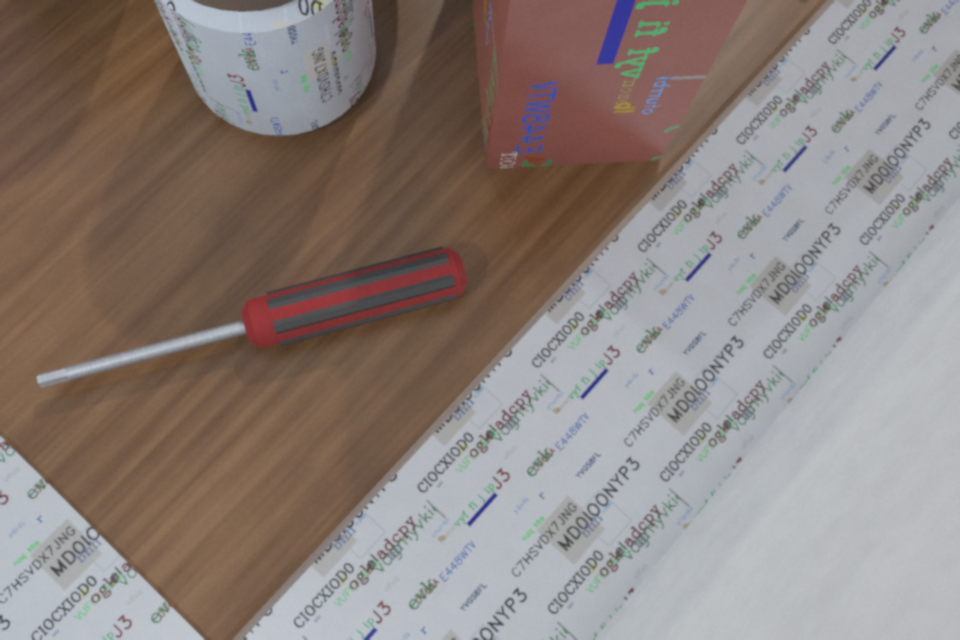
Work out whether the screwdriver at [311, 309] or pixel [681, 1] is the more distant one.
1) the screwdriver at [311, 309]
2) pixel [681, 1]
1
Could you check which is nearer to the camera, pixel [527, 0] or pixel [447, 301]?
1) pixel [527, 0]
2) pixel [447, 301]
1
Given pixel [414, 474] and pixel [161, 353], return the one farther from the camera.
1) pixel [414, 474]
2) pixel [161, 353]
1
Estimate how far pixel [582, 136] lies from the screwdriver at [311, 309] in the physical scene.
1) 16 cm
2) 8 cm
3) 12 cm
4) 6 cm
3
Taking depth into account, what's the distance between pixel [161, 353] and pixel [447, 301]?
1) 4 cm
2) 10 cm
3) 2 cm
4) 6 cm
2
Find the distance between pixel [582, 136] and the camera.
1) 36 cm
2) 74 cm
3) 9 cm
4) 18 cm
1
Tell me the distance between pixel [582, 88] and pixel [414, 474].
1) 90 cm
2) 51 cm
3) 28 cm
1
